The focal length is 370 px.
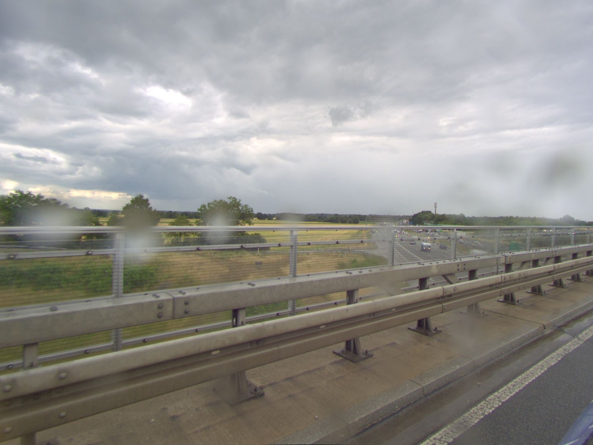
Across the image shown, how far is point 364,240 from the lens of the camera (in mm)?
5285

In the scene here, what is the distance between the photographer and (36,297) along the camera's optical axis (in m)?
56.6

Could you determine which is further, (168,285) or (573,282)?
(168,285)

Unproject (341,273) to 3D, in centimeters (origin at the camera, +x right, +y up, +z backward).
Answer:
(671, -739, -5499)

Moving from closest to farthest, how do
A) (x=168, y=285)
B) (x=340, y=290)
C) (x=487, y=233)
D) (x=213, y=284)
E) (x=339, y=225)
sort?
1. (x=339, y=225)
2. (x=487, y=233)
3. (x=340, y=290)
4. (x=213, y=284)
5. (x=168, y=285)

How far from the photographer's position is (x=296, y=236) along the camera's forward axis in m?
4.59

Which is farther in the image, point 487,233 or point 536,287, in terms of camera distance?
point 487,233

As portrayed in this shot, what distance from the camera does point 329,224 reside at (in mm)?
4870

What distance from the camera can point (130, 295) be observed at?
189 ft

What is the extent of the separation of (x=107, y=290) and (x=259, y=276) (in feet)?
83.8

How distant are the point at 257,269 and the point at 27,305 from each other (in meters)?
33.3

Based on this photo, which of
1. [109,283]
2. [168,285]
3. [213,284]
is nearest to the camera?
[213,284]

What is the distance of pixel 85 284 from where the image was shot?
207ft

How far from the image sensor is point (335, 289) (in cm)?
4459

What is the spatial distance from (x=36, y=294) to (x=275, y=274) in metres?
36.7

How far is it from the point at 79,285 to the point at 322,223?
67801 mm

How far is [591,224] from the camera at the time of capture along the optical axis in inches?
508

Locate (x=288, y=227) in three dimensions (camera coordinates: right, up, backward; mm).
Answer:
(-95, -53, -4470)

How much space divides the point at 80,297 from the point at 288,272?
3156cm

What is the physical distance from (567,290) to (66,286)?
230 ft

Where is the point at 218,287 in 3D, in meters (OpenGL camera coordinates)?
(-11.12, -9.02, -53.13)

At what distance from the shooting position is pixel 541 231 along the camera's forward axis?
396 inches

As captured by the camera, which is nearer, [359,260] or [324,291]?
[324,291]
